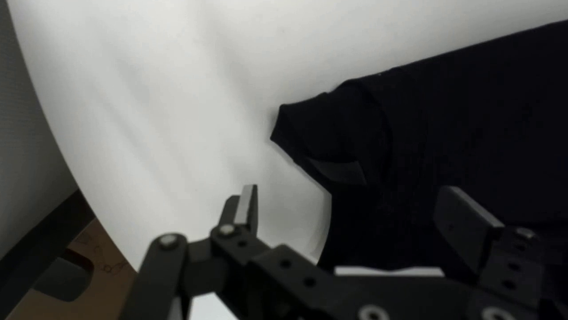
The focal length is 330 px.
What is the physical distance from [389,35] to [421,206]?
0.127 metres

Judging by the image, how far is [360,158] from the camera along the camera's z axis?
22.0 cm

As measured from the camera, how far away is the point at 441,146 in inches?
8.71

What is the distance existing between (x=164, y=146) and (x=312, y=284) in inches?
7.87

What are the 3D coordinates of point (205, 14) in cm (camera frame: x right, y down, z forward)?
(-5.0, -9.2, 20.6)

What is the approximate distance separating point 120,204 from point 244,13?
19.3 cm

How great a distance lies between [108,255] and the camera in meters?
1.001

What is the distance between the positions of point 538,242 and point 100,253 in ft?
3.623

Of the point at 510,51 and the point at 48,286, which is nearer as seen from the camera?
the point at 510,51

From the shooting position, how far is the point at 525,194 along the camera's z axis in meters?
0.236

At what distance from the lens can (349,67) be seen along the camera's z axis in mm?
212

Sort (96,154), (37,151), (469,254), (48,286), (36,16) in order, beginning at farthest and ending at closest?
(48,286) → (37,151) → (96,154) → (36,16) → (469,254)

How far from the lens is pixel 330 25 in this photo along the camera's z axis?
20.2cm

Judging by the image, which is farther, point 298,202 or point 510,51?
point 298,202

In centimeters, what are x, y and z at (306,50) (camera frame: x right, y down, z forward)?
(1.4, -7.1, 21.0)

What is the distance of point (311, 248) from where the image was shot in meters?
0.285

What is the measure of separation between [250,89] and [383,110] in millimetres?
90

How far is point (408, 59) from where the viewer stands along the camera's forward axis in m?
0.206

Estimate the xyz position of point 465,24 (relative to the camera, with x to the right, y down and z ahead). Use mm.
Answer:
(108, -81, 194)

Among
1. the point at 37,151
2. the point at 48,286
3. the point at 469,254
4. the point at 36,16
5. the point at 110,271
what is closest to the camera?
the point at 469,254

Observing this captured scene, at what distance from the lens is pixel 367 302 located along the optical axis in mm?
76

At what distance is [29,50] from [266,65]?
0.551 feet
